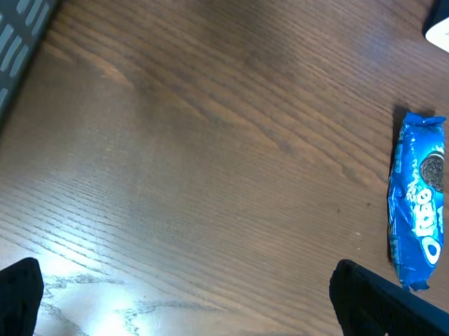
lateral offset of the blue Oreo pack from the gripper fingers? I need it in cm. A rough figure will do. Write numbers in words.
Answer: right by twenty-six centimetres
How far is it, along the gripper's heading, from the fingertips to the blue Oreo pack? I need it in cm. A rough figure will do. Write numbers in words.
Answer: twenty-one centimetres
